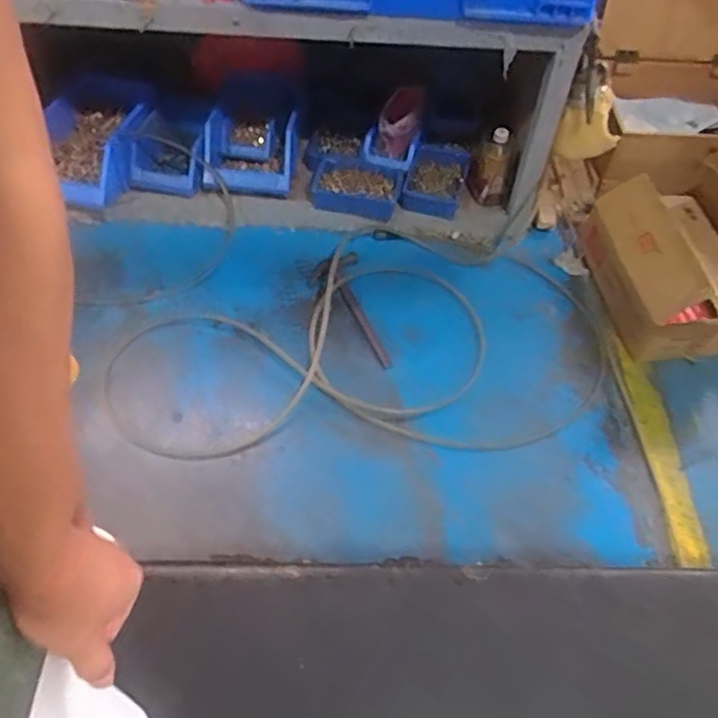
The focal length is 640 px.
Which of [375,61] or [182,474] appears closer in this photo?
[182,474]

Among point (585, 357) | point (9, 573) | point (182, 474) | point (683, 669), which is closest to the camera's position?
point (9, 573)

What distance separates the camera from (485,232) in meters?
1.50

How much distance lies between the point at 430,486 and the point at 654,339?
536mm

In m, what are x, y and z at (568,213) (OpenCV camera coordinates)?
(0.516, -0.357, 1.563)

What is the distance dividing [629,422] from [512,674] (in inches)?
26.49

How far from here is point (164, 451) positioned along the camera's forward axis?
1.14m

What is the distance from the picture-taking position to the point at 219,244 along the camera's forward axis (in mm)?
1449

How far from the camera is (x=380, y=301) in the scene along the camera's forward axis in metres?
1.35

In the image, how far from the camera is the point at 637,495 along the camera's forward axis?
1132 millimetres

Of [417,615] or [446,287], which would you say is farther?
[446,287]

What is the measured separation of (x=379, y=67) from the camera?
1401 millimetres

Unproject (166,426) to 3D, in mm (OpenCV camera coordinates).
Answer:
(-355, 125, 1172)

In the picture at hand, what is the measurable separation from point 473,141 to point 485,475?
816 millimetres

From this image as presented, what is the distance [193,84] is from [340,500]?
108.8 cm

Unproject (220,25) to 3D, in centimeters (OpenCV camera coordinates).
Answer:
(-23.7, -57.3, 109.2)

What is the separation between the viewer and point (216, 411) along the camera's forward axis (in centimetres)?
119.8

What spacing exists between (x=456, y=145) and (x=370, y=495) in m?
0.90

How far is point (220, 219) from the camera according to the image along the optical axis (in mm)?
1466

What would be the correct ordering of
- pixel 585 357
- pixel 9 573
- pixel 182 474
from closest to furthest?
pixel 9 573, pixel 182 474, pixel 585 357

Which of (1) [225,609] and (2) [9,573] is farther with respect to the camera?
(1) [225,609]

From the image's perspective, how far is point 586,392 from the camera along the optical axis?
1.24 meters

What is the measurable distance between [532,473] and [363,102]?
0.93m
